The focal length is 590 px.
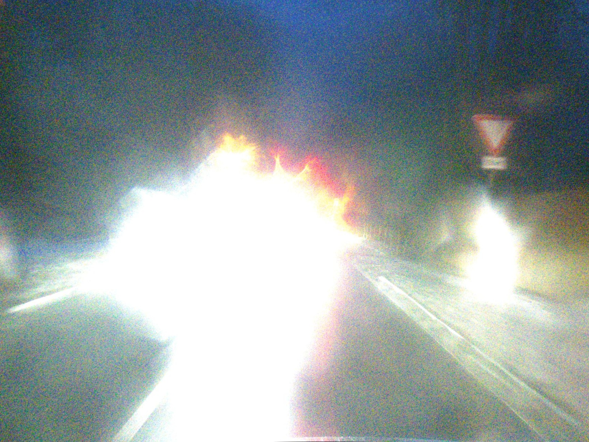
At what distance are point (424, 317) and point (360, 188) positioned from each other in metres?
46.4

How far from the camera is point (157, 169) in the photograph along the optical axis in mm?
33951

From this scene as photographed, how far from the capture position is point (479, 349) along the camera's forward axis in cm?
668

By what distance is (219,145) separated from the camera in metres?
47.7

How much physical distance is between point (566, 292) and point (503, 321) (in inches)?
103

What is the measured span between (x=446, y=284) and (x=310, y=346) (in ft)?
20.0

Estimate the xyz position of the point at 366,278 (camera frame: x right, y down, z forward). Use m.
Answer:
(1.79, 1.36, 14.67)

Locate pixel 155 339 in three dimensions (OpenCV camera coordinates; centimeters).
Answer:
(-175, 142, 757)

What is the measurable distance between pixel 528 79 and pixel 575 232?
15.2 meters

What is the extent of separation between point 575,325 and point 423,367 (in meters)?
2.79

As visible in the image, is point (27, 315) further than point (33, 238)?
No

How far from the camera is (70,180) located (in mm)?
30927

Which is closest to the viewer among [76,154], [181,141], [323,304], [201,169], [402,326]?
[402,326]

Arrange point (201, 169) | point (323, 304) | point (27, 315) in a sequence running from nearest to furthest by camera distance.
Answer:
1. point (27, 315)
2. point (323, 304)
3. point (201, 169)

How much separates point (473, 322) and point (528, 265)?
16.5 feet

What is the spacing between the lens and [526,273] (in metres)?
12.4

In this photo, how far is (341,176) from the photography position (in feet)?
181

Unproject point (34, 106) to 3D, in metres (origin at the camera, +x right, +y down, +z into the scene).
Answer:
(-14.83, -6.21, 34.55)

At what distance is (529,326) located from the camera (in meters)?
7.84

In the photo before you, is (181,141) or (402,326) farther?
(181,141)

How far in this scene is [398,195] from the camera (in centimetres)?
4448

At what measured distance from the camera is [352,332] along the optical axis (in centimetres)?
796

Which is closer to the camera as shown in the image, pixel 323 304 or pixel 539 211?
pixel 323 304
